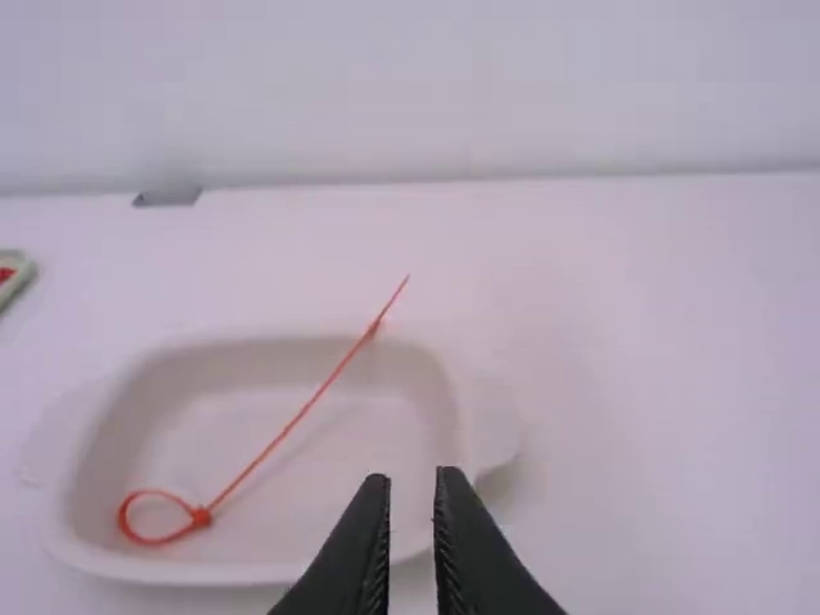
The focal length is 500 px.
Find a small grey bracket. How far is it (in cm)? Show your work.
Pixel: (172, 195)
Endpoints: (134, 198), (198, 195)
Span in the image = sqrt((198 - 134)**2 + (198 - 195)**2) = 64 px
Actual span ~ 6.6 cm
Depth = focal length * actual span / span in the image = 500 * 6.6 / 64 = 51.6 cm
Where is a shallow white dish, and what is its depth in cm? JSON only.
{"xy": [181, 422], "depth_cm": 29.1}
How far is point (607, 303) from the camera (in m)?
0.373
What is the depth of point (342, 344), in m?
0.308
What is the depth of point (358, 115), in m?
0.510
